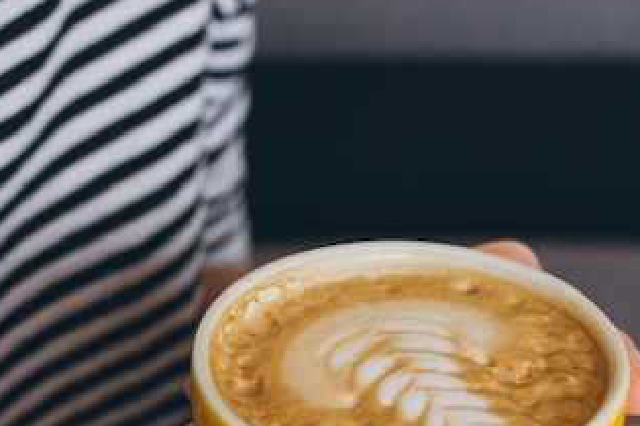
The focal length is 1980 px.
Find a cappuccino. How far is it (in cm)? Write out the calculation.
Position in the image: (406, 365)
Edge pixels: (210, 353), (606, 378)
Size in pixels = √((606 − 210)² + (378 − 353)²) = 397 px
True size ≈ 9.2 cm
Distance from the camera = focal length × true size / size in pixels = 1980 × 9.2 / 397 = 45.9 cm
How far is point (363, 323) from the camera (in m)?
0.474
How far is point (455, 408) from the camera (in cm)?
44.1
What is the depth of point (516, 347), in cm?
46.9
